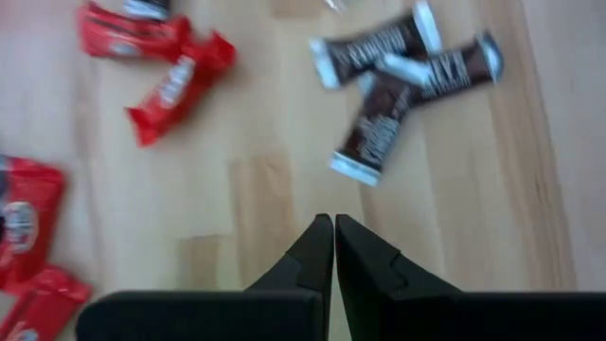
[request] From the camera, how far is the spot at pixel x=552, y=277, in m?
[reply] Maybe 0.188 meters.
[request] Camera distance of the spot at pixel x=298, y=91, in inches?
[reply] Estimated at 8.1 inches.
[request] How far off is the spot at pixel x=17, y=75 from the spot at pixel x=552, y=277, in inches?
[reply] My estimate is 15.4 inches.
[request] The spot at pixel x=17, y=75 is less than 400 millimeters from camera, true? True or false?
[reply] true
